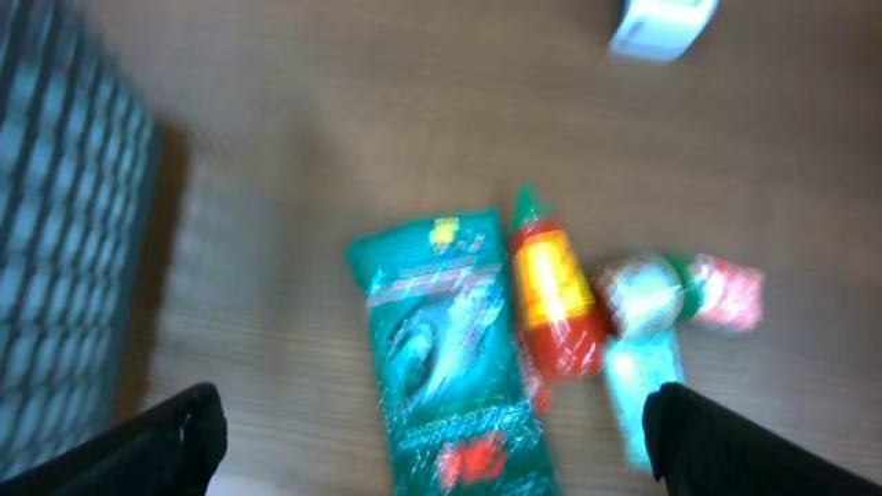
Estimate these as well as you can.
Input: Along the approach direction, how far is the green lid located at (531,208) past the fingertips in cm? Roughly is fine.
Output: approximately 32 cm
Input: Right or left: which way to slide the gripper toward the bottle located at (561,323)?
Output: right
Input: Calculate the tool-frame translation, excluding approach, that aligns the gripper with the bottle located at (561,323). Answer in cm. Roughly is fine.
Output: right: 10 cm, down: 15 cm
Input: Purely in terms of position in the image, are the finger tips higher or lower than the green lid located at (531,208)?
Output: lower
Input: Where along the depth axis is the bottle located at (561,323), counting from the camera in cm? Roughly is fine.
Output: approximately 38 cm
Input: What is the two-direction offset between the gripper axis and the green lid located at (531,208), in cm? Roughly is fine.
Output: right: 8 cm, down: 8 cm
